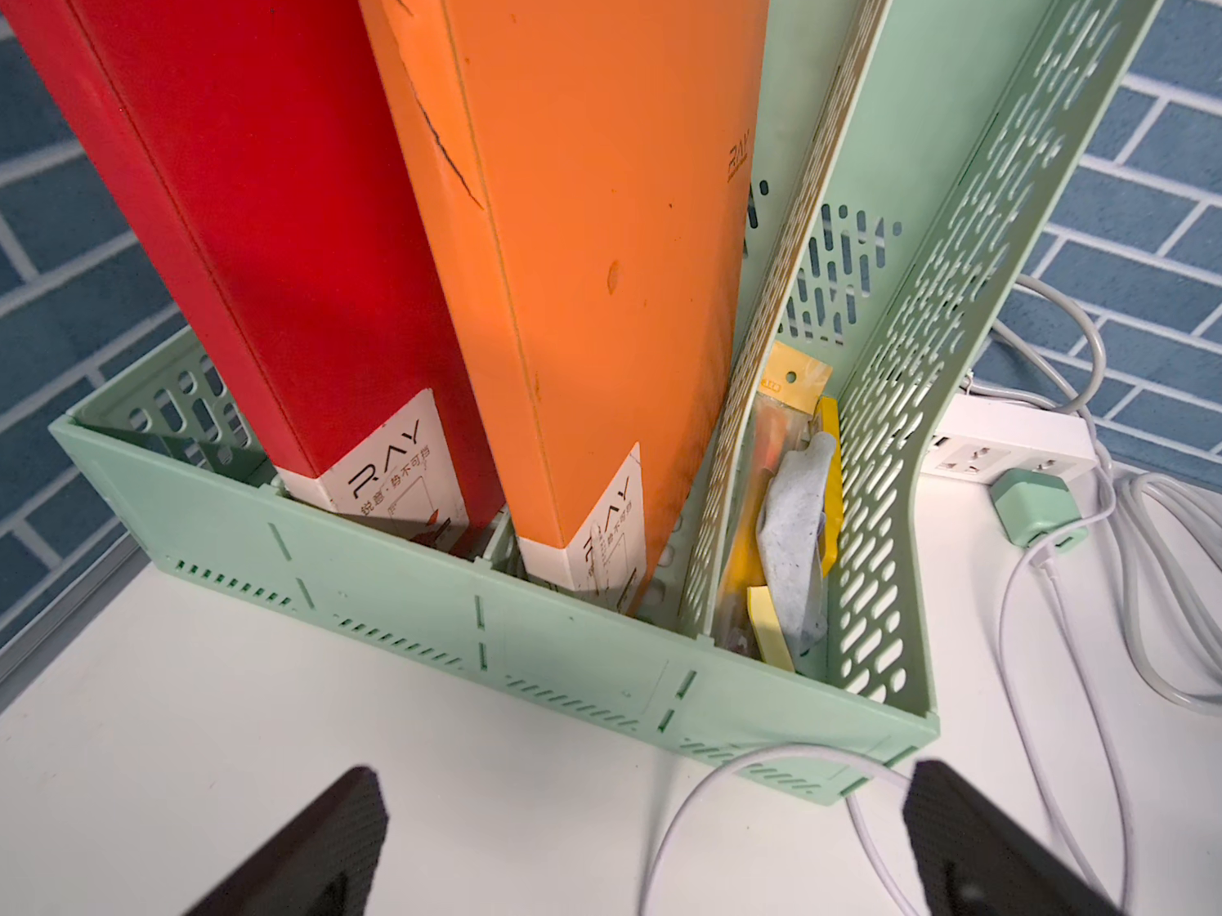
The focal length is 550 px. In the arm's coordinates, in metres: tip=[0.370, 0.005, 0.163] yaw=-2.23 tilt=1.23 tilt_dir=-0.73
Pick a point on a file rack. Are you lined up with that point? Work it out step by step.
File rack: at (557, 656)
Going straight down, the gripper lands at: (563, 901)
Offset right in the picture ≈ -0.015 m
Offset up in the picture ≈ 0.065 m
Picture right, in the arm's axes = (cos(yaw), sin(yaw)) = (cos(-2.23), sin(-2.23)) = (-0.612, -0.790)
Picture up, in the arm's axes = (-sin(yaw), cos(yaw)) = (0.790, -0.612)
Move = offset right · picture right + offset up · picture up = -0.015 · (-0.612, -0.790) + 0.065 · (0.790, -0.612) = (0.061, -0.028) m
Goal = tip + move = (0.370, 0.005) + (0.061, -0.028) = (0.431, -0.023) m
Length of the move = √(0.061² + (-0.028)²) = 0.067 m
Lined up (within 0.02 m)? 0.067 ≥ 0.02, so no
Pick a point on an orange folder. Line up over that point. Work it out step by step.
Orange folder: at (601, 190)
Going straight down, the gripper lands at: (563, 901)
Offset right in the picture ≈ -0.021 m, ignoring height (the point only appears right of the landing spot because of the viewpoint)
Offset up in the picture ≈ 0.130 m
Picture right, in the arm's axes = (cos(yaw), sin(yaw)) = (cos(-2.23), sin(-2.23)) = (-0.612, -0.790)
Picture up, in the arm's axes = (-sin(yaw), cos(yaw)) = (0.790, -0.612)
Move = offset right · picture right + offset up · picture up = -0.021 · (-0.612, -0.790) + 0.130 · (0.790, -0.612) = (0.116, -0.063) m
Goal = tip + move = (0.370, 0.005) + (0.116, -0.063) = (0.486, -0.058) m
Length of the move = √(0.116² + (-0.063)²) = 0.132 m
Lined up already (within 0.02 m)? 0.132 ≥ 0.02, so no
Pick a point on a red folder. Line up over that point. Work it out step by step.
Red folder: at (260, 190)
Going straight down, the gripper lands at: (563, 901)
Offset right in the picture ≈ -0.110 m
Offset up in the picture ≈ 0.121 m
Picture right, in the arm's axes = (cos(yaw), sin(yaw)) = (cos(-2.23), sin(-2.23)) = (-0.612, -0.790)
Picture up, in the arm's axes = (-sin(yaw), cos(yaw)) = (0.790, -0.612)
Move = offset right · picture right + offset up · picture up = -0.110 · (-0.612, -0.790) + 0.121 · (0.790, -0.612) = (0.163, 0.013) m
Goal = tip + move = (0.370, 0.005) + (0.163, 0.013) = (0.533, 0.018) m
Length of the move = √(0.163² + 0.013²) = 0.164 m
Lined up already (within 0.02 m)? 0.164 ≥ 0.02, so no
